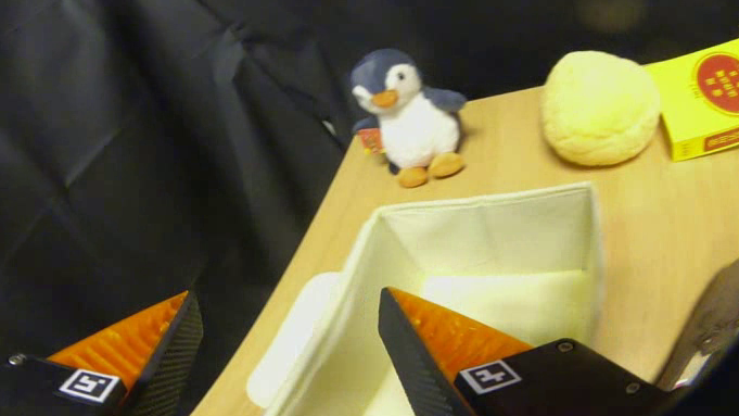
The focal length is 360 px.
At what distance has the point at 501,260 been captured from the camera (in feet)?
1.168

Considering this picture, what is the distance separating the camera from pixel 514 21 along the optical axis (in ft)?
1.807

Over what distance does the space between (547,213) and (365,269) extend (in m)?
0.166

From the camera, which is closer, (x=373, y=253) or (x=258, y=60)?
(x=373, y=253)

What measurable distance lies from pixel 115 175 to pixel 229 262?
388 mm

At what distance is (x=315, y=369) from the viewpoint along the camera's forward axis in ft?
0.826

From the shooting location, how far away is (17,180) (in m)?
0.421

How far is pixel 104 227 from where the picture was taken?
57.8 cm

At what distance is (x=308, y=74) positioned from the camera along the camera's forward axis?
87.5 cm

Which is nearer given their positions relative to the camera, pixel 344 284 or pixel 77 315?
pixel 344 284

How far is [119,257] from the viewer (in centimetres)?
60.4

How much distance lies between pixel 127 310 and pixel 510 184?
2.510 feet

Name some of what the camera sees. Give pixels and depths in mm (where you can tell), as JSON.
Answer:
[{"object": "yellow carton", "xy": [723, 96]}, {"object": "brownish shoe", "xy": [717, 317]}, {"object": "storage box", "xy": [484, 223], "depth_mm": 307}, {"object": "yellow plush ball", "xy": [599, 108]}, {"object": "toy penguin", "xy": [408, 116], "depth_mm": 503}]

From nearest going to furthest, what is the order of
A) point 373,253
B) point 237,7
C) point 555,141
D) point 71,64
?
point 373,253 → point 555,141 → point 71,64 → point 237,7

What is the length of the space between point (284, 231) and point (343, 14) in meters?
0.689

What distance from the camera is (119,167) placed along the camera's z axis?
61.2cm

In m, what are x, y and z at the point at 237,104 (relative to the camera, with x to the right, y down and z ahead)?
(-0.336, -0.301, 0.831)

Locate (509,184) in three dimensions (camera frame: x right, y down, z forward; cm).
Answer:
(20.0, -3.1, 47.8)
